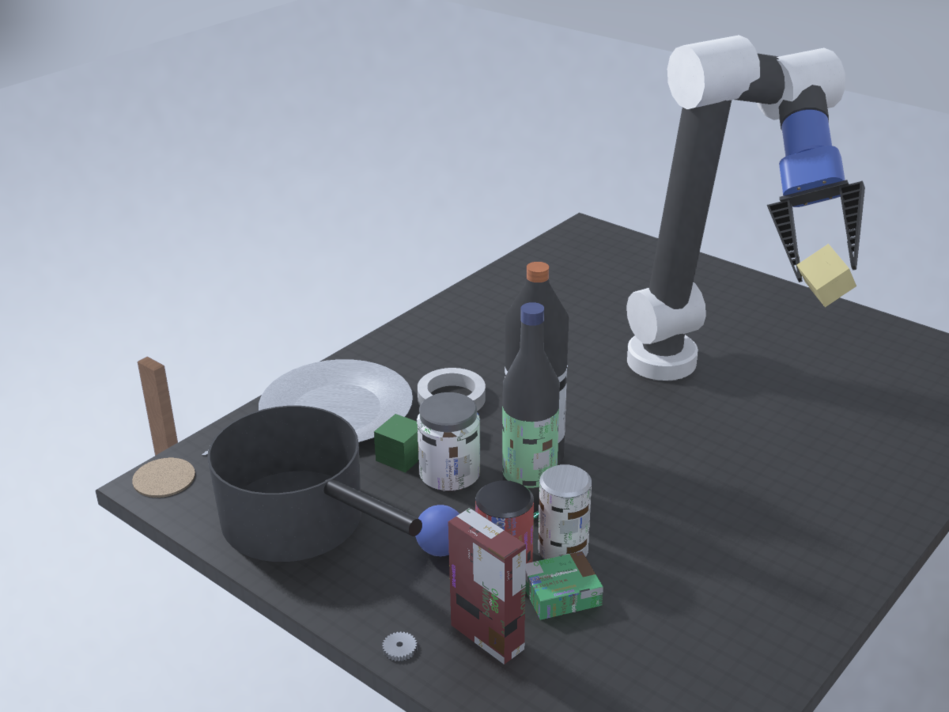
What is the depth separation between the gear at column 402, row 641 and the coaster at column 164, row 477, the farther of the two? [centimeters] roughly 28cm
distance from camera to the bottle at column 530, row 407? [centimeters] roughly 156cm
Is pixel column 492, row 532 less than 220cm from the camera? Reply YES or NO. YES
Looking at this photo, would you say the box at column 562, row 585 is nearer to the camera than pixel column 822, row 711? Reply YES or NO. YES
